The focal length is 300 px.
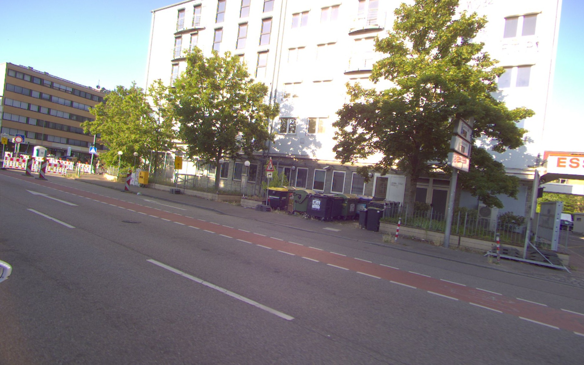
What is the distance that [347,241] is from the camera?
1118 centimetres

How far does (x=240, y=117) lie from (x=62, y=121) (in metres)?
70.8

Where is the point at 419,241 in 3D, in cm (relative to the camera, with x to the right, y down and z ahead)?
(529, 204, 1252)

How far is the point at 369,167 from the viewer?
55.6 feet

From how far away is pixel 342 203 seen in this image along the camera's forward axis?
16890 mm

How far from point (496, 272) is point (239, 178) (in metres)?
21.3

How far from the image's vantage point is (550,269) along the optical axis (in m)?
9.83

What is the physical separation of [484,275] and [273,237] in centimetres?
612

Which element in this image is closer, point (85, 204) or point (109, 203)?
point (85, 204)

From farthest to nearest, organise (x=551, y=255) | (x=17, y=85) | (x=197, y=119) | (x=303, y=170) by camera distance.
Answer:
(x=17, y=85)
(x=303, y=170)
(x=197, y=119)
(x=551, y=255)

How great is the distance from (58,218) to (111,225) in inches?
50.7

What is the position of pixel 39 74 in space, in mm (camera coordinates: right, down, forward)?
(-54323, -23961, 64302)

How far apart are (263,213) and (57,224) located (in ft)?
33.9

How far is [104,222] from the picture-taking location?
8.00m

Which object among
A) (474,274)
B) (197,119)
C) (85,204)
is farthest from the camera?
(197,119)

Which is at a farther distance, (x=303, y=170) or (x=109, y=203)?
(x=303, y=170)

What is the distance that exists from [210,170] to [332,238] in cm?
1958

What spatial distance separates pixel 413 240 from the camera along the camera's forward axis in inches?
500

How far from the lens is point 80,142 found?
72404 millimetres

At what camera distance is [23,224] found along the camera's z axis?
663 cm

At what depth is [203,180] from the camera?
28.7 m

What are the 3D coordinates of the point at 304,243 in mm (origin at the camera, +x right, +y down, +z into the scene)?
(339, 1569, 9267)

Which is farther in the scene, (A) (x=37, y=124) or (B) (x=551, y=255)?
(A) (x=37, y=124)
